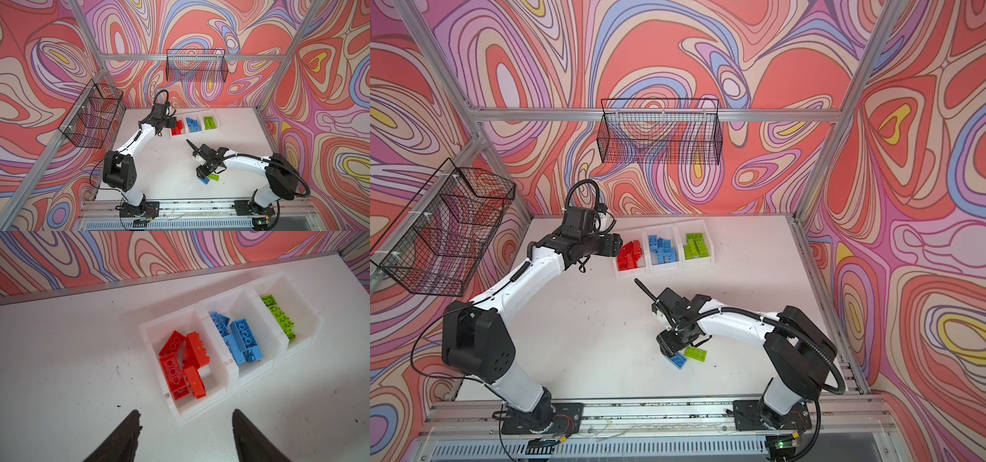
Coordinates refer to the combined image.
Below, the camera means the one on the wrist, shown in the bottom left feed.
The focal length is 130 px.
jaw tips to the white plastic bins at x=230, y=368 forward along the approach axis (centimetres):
12.1
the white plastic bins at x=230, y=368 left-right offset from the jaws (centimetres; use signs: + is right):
7.8
